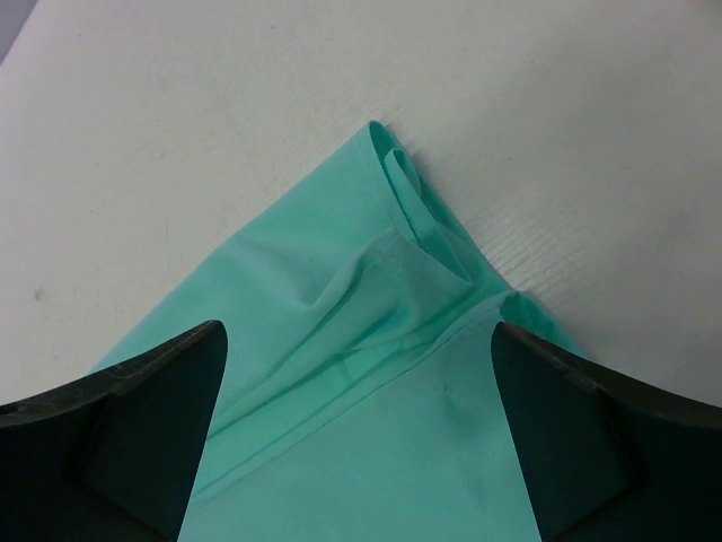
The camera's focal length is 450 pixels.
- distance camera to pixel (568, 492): 9.3 cm
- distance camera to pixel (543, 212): 20.3 cm
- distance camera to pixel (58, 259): 40.1 cm
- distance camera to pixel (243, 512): 28.1 cm
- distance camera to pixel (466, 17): 22.5 cm
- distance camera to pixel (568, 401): 9.3 cm
